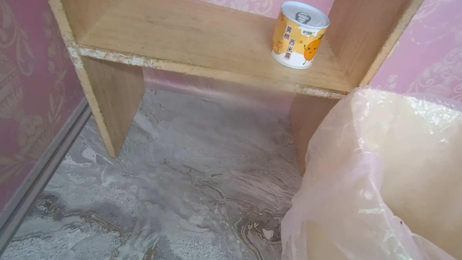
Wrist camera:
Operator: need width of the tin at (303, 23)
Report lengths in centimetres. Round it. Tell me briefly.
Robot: 7 cm wide.
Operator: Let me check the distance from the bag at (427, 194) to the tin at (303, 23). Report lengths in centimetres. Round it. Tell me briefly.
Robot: 30 cm or so.
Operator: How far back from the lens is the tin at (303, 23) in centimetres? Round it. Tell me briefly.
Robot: 31 cm.
